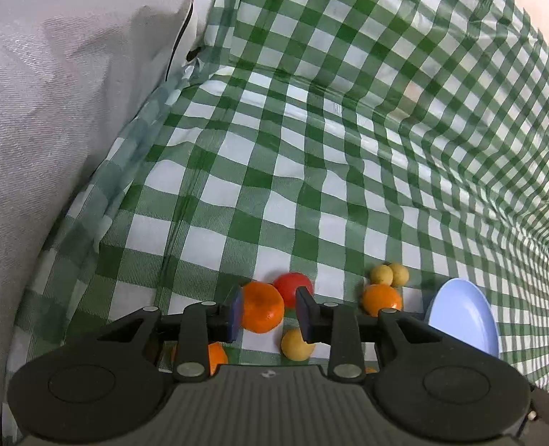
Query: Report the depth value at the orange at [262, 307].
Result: 18.0 centimeters.
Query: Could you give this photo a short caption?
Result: Gripper over colourful round fruit on checked cloth
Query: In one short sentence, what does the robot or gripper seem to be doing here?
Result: It seems to be reaching toward some round, fruit-like items, perhaps to pick one up.
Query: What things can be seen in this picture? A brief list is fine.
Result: Checked cloth, orange, red and tan round fruit-like items, a pale bluish round object, grey fabric, black gripper
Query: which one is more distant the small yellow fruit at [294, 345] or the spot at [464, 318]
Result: The spot at [464, 318].
